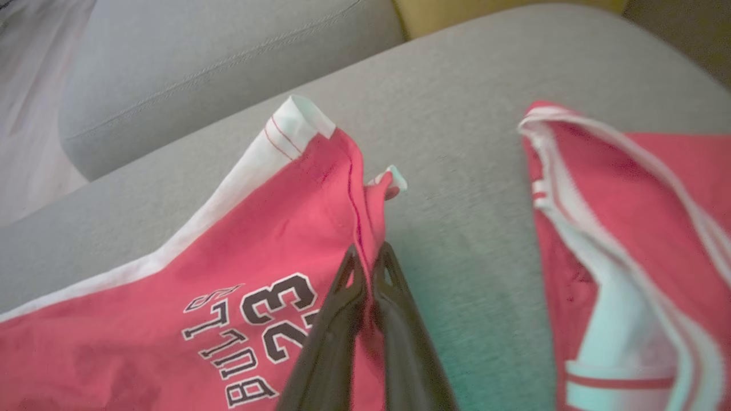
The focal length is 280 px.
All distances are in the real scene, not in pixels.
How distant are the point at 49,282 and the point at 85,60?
42.5 cm

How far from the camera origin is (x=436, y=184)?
0.165 m

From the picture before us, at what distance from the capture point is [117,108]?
1.262 feet

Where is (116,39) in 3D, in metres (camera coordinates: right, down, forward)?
(-0.383, -0.290, 0.409)

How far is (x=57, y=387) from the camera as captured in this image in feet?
0.525

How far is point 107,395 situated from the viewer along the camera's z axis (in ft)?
0.509

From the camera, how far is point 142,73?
379 mm

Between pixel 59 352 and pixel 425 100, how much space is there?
0.942ft

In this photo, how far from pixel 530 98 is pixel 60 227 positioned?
15.30 inches

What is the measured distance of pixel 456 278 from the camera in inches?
5.61

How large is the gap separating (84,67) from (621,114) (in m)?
0.673

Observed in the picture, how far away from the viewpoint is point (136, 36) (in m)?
0.397

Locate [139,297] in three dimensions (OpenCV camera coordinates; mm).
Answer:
(-142, 43, 172)

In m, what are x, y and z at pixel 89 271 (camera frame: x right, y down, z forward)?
(-0.204, 0.032, 0.201)

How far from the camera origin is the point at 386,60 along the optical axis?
225 mm

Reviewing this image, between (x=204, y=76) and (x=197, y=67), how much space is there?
1.3cm

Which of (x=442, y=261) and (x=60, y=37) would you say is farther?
(x=60, y=37)

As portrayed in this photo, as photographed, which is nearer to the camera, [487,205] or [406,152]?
[487,205]

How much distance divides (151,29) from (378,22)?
32.9 cm

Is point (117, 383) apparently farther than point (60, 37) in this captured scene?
No

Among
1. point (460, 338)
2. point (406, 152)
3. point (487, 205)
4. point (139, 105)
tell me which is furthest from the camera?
point (139, 105)

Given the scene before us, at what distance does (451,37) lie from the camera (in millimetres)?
220

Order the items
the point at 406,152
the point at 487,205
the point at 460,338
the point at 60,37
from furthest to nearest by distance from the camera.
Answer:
the point at 60,37 → the point at 406,152 → the point at 487,205 → the point at 460,338
